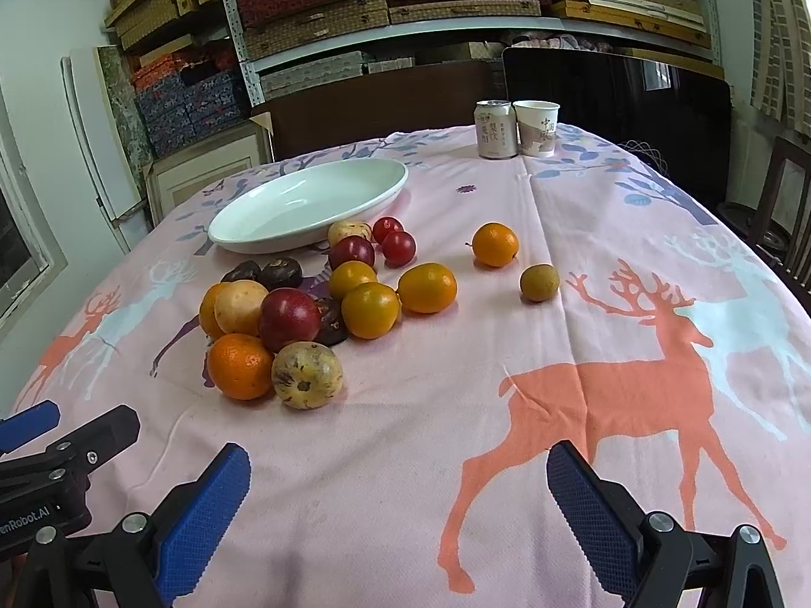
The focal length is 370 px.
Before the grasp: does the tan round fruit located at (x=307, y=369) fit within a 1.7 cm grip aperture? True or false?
False.
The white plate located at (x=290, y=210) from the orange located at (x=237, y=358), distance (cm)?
Estimated: 31.4 cm.
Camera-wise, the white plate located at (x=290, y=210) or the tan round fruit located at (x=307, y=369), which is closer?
The tan round fruit.
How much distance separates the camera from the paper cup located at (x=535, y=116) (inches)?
Roughly 17.2 in from the viewpoint.
